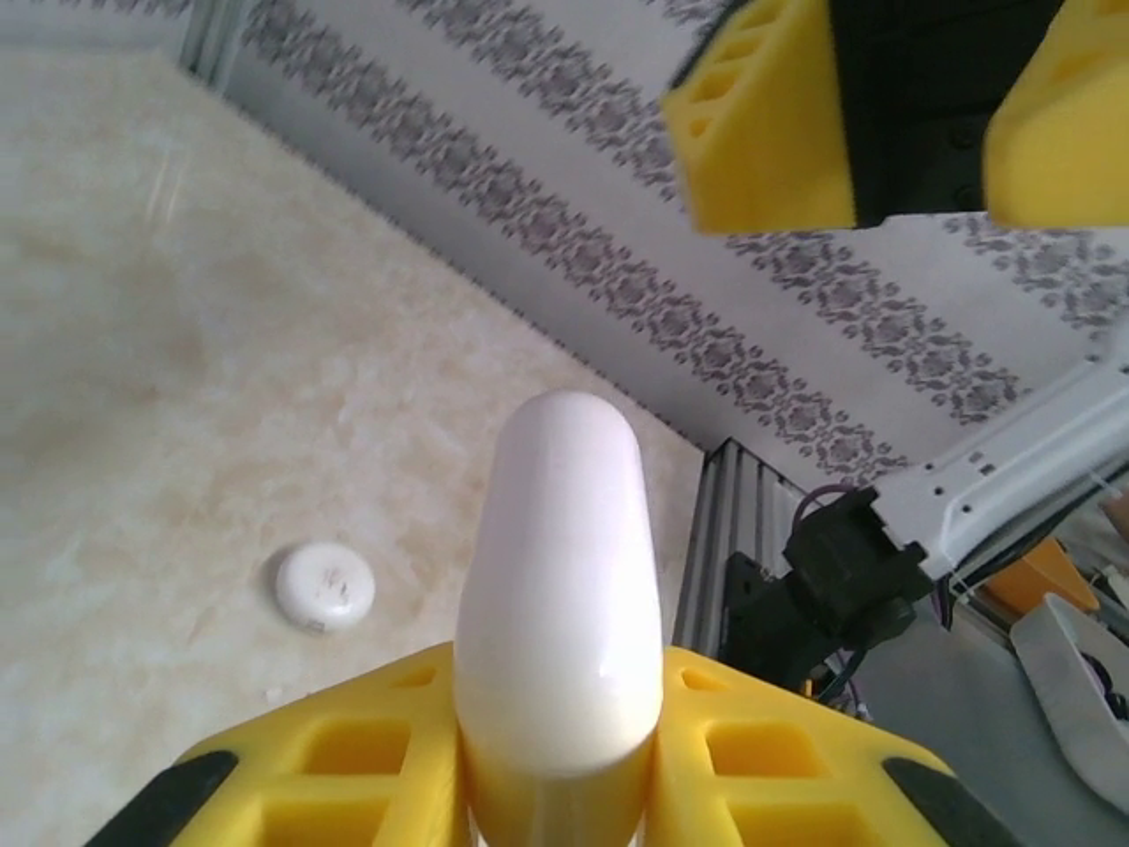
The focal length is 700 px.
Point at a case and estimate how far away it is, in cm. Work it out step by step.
Position in the image: (321, 584)
Edge pixels: (272, 586), (374, 586)
Size in the image = 374 - 272 = 102 px
True size ≈ 5.0 cm
Distance from the camera = focal length * true size / size in the image = 700 * 5.0 / 102 = 34.3 cm
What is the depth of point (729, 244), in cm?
71.2
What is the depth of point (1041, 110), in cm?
8.9
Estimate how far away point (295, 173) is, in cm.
68.8
